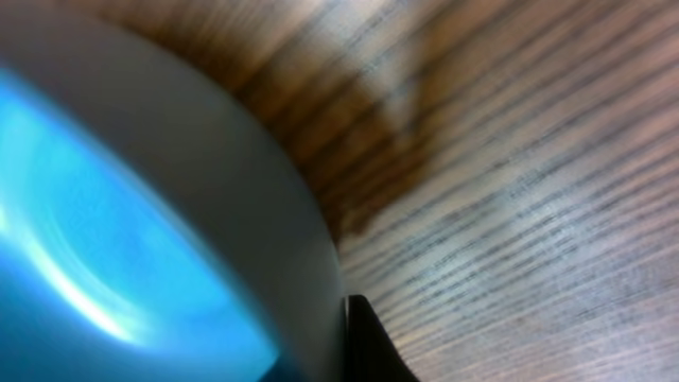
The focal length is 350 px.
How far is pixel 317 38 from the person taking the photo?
8.8 cm

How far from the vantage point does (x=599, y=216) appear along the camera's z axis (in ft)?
0.308

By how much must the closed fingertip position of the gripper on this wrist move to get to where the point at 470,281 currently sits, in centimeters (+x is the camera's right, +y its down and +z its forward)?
(4.4, -0.5, 1.7)

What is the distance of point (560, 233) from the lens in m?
0.098

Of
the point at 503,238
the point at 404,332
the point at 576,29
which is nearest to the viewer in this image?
the point at 576,29

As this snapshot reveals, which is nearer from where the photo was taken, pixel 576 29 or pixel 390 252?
pixel 576 29

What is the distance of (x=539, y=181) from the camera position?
0.093 meters

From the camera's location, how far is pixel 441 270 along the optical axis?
11.2 centimetres

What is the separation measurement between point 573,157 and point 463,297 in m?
0.055

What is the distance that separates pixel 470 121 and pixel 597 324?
0.263 feet

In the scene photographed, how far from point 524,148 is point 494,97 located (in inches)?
0.64

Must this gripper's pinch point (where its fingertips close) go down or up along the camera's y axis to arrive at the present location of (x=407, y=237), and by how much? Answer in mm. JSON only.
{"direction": "up", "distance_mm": 20}

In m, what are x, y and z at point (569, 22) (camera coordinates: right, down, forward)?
(0.052, -0.037, 0.076)

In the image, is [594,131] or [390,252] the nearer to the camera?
[594,131]

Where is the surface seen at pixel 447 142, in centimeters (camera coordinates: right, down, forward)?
(3.0, -1.3, 9.3)

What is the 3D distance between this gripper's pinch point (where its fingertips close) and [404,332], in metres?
0.044

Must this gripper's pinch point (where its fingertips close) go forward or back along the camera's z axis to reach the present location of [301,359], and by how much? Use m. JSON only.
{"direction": "back", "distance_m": 0.034}

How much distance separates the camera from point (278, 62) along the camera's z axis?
0.093 metres

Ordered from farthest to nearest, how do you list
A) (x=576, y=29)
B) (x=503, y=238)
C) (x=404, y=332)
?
(x=404, y=332), (x=503, y=238), (x=576, y=29)

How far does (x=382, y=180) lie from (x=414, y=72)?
31 millimetres

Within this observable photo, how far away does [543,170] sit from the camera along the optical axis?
0.092 meters

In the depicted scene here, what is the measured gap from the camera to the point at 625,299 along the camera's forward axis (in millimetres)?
103

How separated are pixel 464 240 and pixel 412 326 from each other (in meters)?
0.041

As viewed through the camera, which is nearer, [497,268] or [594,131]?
[594,131]

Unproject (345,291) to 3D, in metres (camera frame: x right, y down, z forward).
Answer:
(0.003, 0.036, 0.123)

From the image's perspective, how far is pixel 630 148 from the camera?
0.085 meters

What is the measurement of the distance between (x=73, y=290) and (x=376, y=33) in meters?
0.153
